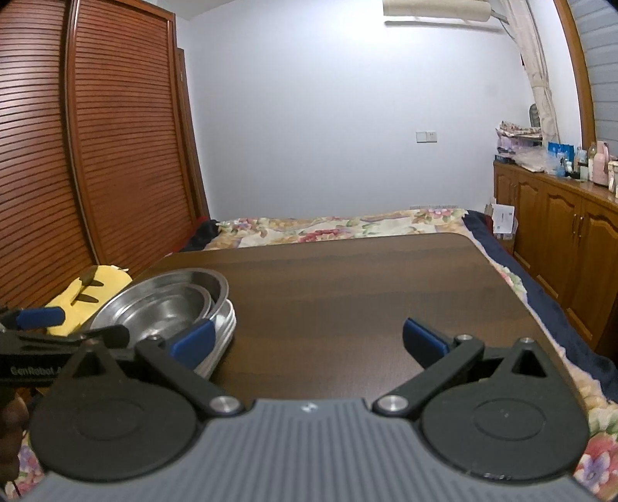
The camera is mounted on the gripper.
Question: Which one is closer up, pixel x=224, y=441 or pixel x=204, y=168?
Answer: Pixel x=224, y=441

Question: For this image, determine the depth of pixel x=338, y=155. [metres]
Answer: 2.08 meters

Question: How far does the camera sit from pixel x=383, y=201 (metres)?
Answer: 2.16 meters

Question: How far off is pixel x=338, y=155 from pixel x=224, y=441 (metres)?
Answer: 2.19 meters

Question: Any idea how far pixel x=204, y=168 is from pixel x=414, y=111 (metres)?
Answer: 1.79 meters

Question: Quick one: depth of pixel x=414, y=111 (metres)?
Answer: 1.84 meters

